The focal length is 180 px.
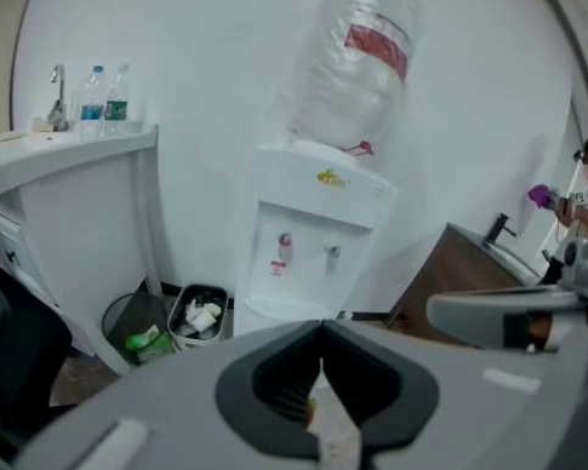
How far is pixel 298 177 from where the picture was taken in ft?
1.016

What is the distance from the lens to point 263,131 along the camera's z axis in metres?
0.477

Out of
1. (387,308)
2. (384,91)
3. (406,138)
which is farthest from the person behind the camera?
(387,308)

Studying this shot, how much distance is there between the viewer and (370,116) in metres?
0.314

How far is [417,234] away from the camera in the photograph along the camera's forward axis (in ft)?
2.305

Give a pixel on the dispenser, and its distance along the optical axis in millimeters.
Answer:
(314,229), 383 millimeters

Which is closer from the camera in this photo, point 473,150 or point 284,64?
point 284,64

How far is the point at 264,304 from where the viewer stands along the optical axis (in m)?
0.471

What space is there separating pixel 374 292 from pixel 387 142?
2.339ft

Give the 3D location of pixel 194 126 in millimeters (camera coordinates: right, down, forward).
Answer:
(-299, -315, 464)

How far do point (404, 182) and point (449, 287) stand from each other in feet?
1.722

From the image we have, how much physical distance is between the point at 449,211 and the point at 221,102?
0.968 metres

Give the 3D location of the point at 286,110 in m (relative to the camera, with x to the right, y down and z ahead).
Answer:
(-0.020, -0.259, 0.338)

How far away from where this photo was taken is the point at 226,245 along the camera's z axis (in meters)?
0.660

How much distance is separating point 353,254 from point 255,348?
1.199 feet

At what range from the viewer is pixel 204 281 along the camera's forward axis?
74.7cm

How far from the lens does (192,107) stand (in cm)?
43.6

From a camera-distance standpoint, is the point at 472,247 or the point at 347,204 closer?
the point at 347,204
